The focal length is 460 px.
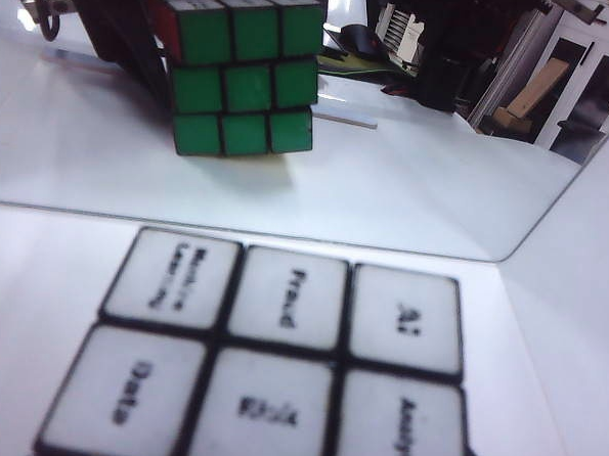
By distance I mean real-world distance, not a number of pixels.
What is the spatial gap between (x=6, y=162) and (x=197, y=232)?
6.6 centimetres

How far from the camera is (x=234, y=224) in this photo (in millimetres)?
164

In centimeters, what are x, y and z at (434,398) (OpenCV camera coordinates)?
(3.9, 5.2, 14.0)

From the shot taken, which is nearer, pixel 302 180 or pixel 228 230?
pixel 228 230

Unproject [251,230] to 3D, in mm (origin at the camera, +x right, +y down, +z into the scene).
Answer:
(-19, 1, 163)

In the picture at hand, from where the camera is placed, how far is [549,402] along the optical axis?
155 mm

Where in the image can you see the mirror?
(415, 173)

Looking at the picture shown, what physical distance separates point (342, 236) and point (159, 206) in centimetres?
6.6

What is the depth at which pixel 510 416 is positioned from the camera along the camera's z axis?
146mm

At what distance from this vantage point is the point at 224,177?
0.596 feet

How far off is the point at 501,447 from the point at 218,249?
10.5 centimetres

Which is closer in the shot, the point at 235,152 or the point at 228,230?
the point at 228,230

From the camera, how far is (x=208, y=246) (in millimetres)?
152

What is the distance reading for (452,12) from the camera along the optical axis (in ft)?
1.022

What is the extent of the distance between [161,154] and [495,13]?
25.3 cm

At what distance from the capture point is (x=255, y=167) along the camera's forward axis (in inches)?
7.54

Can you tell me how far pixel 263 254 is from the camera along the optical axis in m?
0.155
